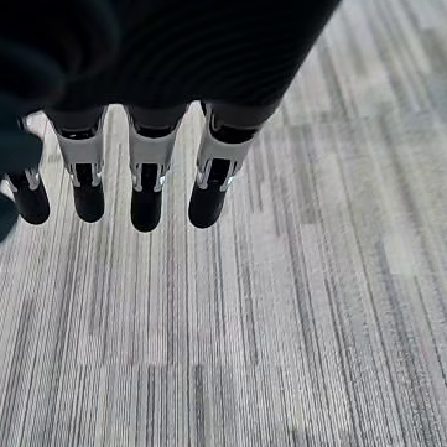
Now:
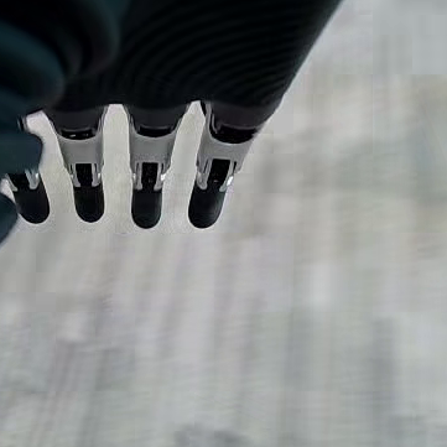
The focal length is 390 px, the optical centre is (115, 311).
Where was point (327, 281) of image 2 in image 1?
[391, 259]
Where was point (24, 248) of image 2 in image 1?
[74, 297]
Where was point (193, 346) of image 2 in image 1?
[268, 356]
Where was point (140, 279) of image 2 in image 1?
[195, 301]
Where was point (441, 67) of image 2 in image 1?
[440, 23]
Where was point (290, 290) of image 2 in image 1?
[354, 276]
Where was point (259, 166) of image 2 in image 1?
[284, 163]
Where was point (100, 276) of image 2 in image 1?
[155, 307]
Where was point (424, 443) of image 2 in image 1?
out of view
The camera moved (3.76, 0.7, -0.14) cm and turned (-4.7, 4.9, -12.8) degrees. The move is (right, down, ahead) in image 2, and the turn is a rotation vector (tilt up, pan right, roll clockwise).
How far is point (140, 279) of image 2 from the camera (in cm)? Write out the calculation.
Match in image 1: (195, 301)
Lens distortion: small
Corrected for the turn = (195, 301) rotated by (4.7, -4.9, 12.8) degrees = (165, 284)
Shift in x = 165 - 140 = 25 px
Pixels from centre = 165 - 115 = 50 px
Depth = (focal length * move right - pixels from centre * move ahead) / shift = (390 * 3.76 - 50 * (-0.14)) / 25 = (1466.4 - (-7)) / 25 = 1473.4 / 25 = 58.9 cm
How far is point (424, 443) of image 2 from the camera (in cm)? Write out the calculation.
Match in image 1: out of view, so can't triangulate
Estimated depth ≈ 50.4 cm
